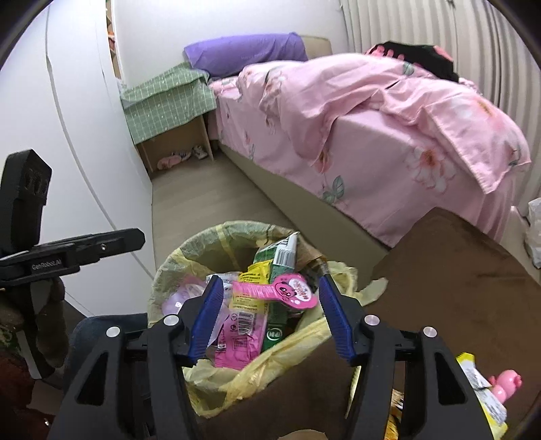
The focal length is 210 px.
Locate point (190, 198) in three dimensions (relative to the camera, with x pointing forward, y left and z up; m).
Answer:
(1.278, 0.521, 0.190)

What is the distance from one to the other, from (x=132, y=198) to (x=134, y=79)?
1.238m

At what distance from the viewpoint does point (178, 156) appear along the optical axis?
5.611 feet

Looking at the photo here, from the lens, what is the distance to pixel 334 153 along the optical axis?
0.484 meters

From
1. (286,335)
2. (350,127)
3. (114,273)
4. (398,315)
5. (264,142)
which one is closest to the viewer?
(398,315)

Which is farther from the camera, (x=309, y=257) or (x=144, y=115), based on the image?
(x=144, y=115)

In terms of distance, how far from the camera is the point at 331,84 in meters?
0.405

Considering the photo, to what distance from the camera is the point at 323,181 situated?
580 millimetres

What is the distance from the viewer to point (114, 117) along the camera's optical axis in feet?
2.715

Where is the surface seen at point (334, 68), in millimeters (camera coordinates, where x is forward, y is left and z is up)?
(397, -159, 401)

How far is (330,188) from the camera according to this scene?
56.4 centimetres

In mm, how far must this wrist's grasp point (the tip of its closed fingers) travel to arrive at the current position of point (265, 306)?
90

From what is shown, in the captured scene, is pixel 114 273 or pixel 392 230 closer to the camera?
pixel 392 230

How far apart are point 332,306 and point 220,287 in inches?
2.39

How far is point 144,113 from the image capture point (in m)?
1.133

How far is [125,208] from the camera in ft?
2.484

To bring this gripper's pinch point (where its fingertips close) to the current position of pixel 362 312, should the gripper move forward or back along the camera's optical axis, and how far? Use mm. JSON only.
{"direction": "back", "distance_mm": 48}

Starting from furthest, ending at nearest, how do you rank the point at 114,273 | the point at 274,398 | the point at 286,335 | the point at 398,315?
the point at 114,273 > the point at 286,335 > the point at 398,315 > the point at 274,398

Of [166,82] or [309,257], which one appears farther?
[166,82]

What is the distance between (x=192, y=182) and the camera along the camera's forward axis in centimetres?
143.3

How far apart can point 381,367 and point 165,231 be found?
3.974ft

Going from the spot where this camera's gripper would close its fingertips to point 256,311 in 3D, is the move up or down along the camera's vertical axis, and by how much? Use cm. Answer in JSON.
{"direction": "down", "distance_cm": 5.1}

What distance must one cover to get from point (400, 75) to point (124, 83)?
1925mm

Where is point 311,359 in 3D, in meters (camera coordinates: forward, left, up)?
(0.140, -0.032, -0.104)

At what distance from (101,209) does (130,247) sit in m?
0.588

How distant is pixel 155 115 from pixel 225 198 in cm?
85.5

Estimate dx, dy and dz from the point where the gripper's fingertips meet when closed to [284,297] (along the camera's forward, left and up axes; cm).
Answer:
(6.8, -1.2, -3.2)
